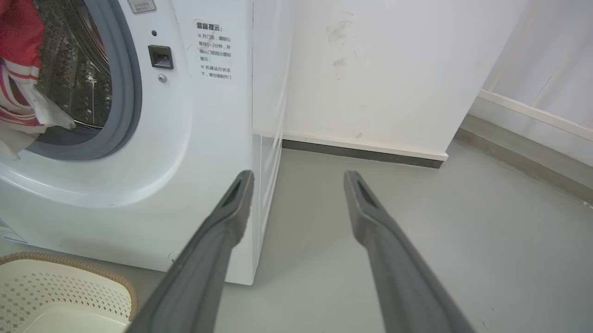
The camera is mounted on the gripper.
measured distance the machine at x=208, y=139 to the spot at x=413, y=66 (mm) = 755
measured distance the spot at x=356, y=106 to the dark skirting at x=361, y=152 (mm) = 208
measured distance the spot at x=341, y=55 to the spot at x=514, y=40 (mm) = 1000
